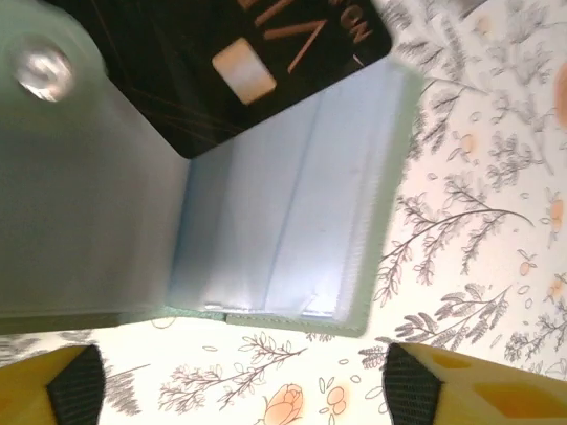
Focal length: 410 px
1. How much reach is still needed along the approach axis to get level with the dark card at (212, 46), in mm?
10 millimeters
